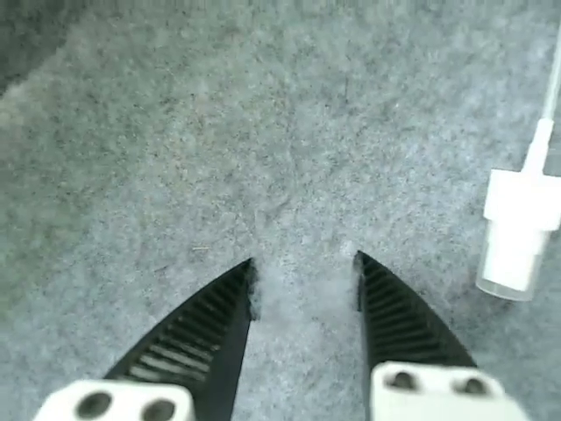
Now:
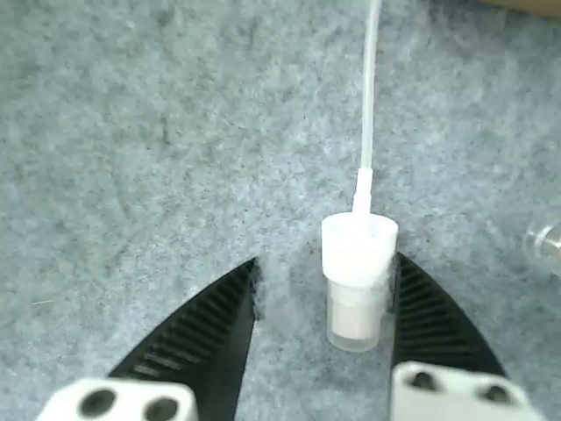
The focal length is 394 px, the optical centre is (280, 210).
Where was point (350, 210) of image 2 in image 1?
[518, 170]
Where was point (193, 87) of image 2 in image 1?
[378, 50]
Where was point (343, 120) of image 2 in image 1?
[520, 85]
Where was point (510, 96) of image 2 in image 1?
out of view
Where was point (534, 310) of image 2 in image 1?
out of view
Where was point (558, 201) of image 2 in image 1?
out of view
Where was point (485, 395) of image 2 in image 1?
on the gripper
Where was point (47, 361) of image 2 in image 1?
hidden
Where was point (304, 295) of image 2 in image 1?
[458, 256]
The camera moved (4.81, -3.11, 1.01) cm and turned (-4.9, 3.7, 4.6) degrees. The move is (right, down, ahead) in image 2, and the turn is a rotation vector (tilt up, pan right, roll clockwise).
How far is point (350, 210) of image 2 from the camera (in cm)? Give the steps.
In image 1: (518, 170)
Lens distortion: small
Corrected for the turn = (518, 170) rotated by (4.9, -3.7, -4.6) degrees = (482, 120)
Disparity in x = 482 - 350 = 132 px
Pixels from centre = 482 - 280 = 202 px
Depth = (focal length · move right - pixels from centre · move ahead) / disparity = (394 · 4.81 - 202 · 1.01) / 132 = (1895.14 - 204.02) / 132 = 1691.12 / 132 = 12.8 cm
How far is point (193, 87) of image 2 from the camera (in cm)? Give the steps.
In image 1: (378, 50)
Lens distortion: small
Corrected for the turn = (378, 50) rotated by (4.9, -3.7, -4.6) degrees = (340, 5)
Disparity in x = 340 - 193 = 147 px
Pixels from centre = 340 - 280 = 60 px
Depth = (focal length · move right - pixels from centre · move ahead) / disparity = (394 · 4.81 - 60 · 1.01) / 147 = (1895.14 - 60.6) / 147 = 1834.54 / 147 = 12.5 cm
